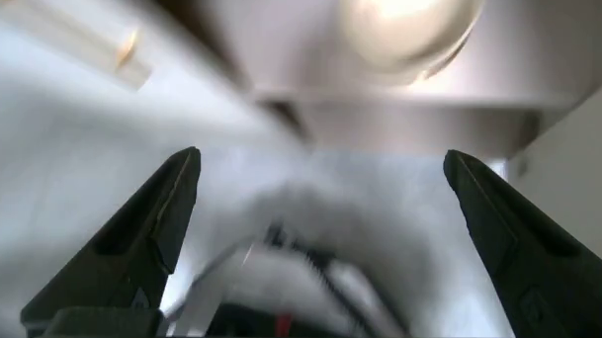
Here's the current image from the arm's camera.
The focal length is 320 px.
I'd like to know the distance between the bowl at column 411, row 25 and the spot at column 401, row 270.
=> Approximately 21.5 inches
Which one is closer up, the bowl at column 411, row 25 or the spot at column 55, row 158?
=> The bowl at column 411, row 25
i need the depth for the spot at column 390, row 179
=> Approximately 30.8 inches
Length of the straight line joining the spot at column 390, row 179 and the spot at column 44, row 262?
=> Approximately 30.9 inches
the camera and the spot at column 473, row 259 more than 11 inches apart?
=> Yep
